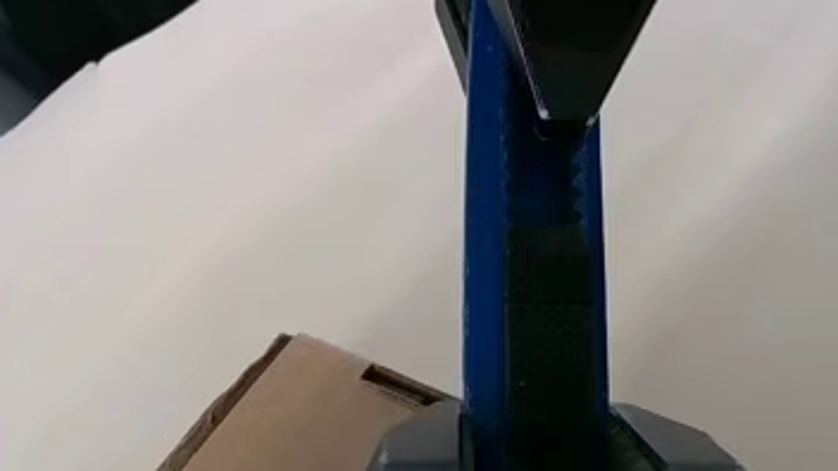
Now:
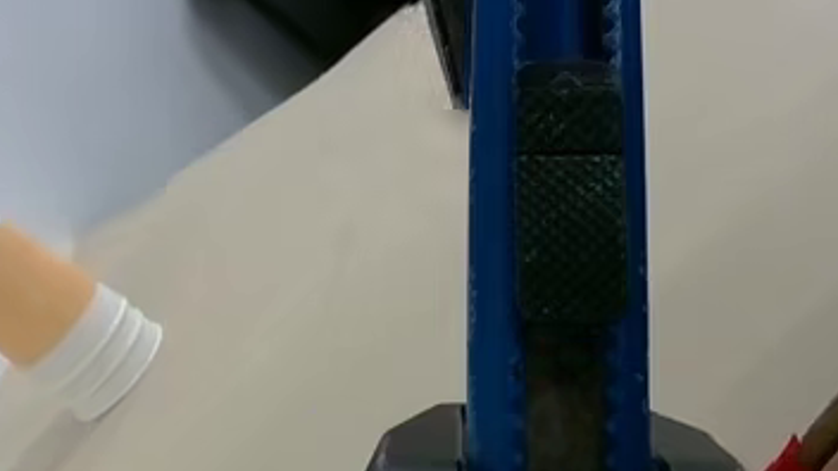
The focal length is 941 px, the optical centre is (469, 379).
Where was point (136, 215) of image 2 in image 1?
out of view
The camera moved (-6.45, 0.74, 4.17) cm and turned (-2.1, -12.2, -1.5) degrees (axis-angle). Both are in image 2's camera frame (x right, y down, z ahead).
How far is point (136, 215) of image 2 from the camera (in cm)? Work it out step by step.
Same point in image 1: out of view, so can't triangulate
Depth by eye ≈ 82.4 cm
